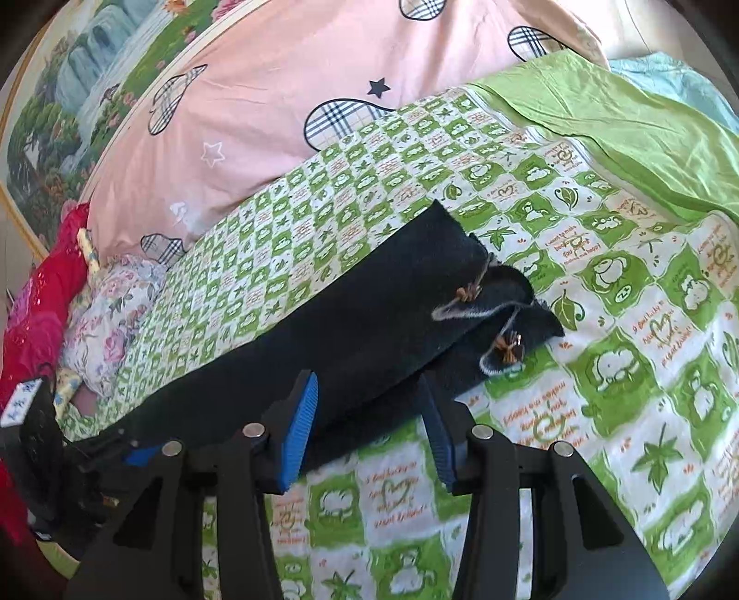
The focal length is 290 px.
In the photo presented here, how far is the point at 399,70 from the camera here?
407 mm

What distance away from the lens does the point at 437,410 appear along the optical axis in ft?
0.289

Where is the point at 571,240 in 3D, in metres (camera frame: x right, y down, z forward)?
(0.140, -0.044, 0.155)

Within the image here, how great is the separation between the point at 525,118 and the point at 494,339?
13.61 inches

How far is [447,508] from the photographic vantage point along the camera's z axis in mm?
101

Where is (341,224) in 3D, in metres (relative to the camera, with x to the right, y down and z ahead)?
(-0.034, -0.107, 0.367)

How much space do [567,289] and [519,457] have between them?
0.113m

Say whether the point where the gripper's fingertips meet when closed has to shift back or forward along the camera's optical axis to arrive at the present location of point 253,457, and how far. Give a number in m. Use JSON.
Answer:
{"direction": "back", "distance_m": 0.062}

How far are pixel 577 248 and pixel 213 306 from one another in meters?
0.478

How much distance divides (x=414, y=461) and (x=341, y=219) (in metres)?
0.319

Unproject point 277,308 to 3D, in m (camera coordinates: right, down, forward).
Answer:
(-0.107, 0.005, 0.328)

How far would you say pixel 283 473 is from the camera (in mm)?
65

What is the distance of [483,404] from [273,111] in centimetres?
58.0

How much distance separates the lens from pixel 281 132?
469mm

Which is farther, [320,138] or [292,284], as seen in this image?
[320,138]

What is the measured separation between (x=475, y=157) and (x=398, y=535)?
13.82 inches

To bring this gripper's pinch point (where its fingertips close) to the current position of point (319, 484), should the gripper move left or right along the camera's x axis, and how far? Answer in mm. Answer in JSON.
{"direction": "left", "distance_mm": 30}

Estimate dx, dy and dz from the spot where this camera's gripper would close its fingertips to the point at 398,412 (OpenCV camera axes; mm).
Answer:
(16, 22, 16)

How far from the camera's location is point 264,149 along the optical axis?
1.592ft

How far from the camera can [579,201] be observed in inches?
6.64

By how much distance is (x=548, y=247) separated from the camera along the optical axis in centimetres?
16.3

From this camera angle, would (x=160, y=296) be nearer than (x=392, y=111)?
No

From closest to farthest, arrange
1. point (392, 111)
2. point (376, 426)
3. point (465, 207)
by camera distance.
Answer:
point (376, 426) < point (465, 207) < point (392, 111)

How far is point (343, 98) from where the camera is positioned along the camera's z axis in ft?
1.447

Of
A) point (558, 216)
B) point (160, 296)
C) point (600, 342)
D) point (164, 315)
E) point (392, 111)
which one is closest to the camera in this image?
point (600, 342)

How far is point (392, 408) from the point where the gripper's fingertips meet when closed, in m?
0.030

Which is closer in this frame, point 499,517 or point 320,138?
point 499,517
